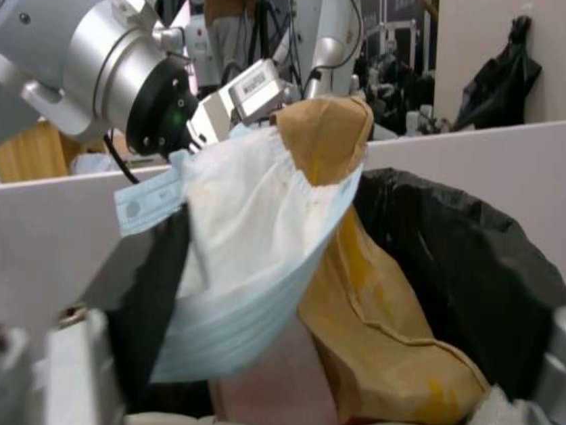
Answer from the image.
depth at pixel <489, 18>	52.8 inches
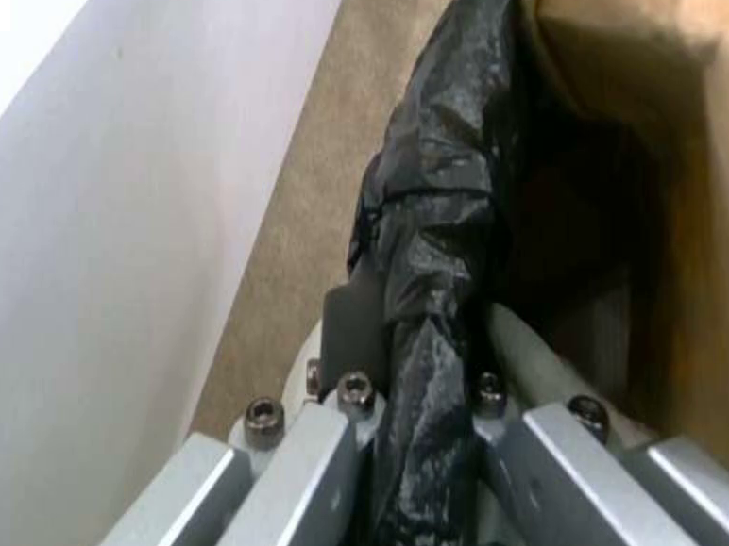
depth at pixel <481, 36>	4.5 inches
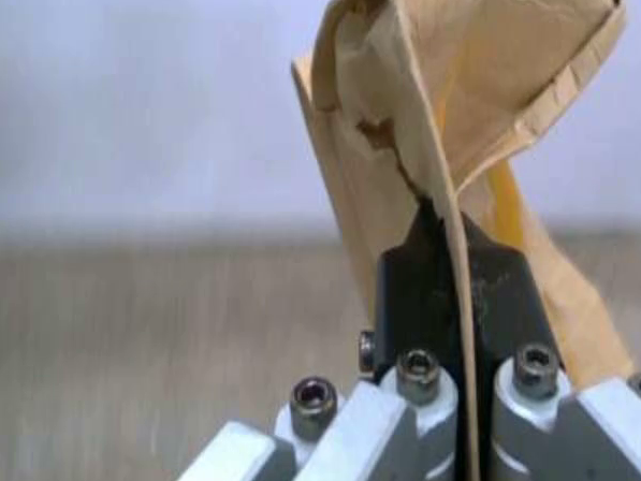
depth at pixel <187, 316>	25.8 inches
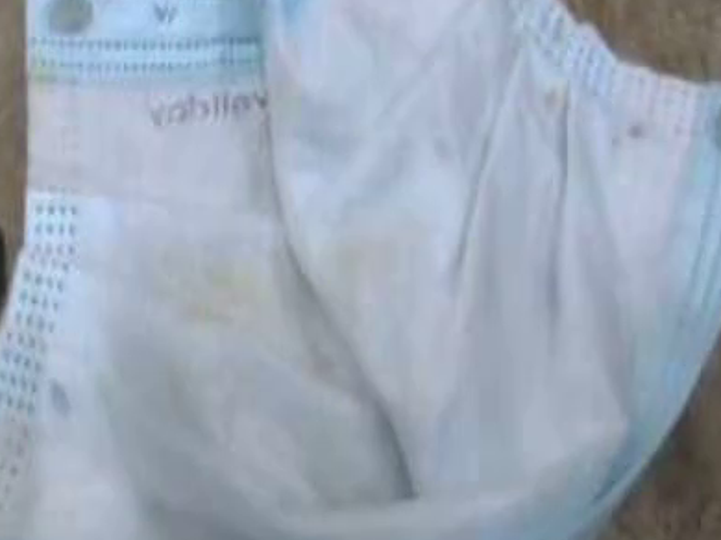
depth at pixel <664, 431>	5.5 inches
